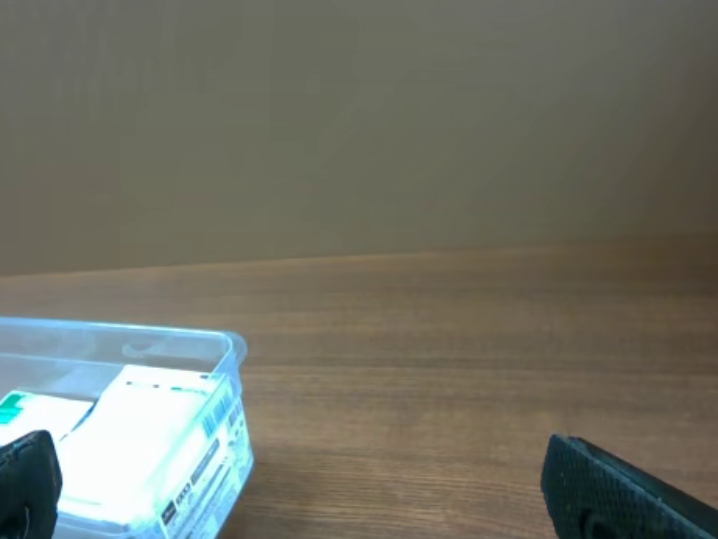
Q: Guess how far point (x=505, y=197) is from the lens. Reply in plain English.
A: The z-distance from the camera to point (x=505, y=197) is 0.592 metres.
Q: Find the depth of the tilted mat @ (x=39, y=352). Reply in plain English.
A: This photo doesn't show any tilted mat.
Q: Point to the plain brown wall, then give the depth in meters.
A: (x=320, y=120), 0.570 metres
